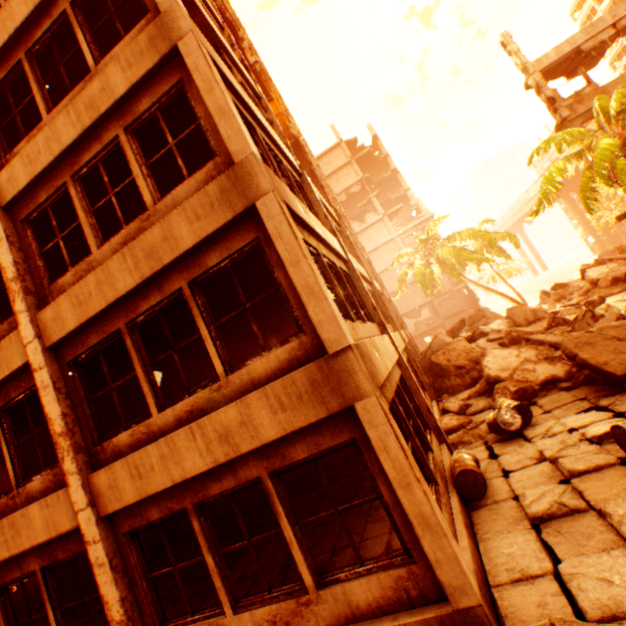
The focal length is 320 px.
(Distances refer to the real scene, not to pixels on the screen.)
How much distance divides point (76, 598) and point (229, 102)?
14469 mm

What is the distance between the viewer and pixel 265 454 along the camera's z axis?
438 centimetres

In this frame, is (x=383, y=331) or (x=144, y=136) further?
(x=383, y=331)

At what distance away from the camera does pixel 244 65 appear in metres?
10.4

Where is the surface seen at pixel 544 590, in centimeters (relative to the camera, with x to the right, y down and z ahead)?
(264, 316, 361)

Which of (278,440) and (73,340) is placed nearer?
(278,440)

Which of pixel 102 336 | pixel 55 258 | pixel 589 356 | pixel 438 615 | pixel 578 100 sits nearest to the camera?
pixel 438 615

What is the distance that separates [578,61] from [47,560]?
29.8 m

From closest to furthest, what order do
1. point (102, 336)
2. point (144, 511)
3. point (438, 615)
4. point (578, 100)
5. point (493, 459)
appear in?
point (438, 615)
point (144, 511)
point (102, 336)
point (493, 459)
point (578, 100)

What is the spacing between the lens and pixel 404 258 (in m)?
27.2

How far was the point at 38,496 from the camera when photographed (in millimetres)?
5743

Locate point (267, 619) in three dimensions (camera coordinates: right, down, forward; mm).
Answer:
(-619, 4138, 4281)

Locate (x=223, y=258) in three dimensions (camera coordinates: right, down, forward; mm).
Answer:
(-1327, -811, 4716)

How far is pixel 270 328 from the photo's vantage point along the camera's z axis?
14.3 m

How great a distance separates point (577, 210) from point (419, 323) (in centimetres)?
5264

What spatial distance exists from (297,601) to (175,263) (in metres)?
5.01

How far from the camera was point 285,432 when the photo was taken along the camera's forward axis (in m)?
4.16

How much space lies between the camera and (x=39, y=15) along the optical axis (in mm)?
6185

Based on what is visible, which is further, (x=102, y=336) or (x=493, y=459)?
(x=493, y=459)

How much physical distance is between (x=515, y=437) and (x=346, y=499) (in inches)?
166

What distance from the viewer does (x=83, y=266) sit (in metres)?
5.61

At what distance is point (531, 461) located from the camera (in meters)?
6.16

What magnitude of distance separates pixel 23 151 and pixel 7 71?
2055 mm
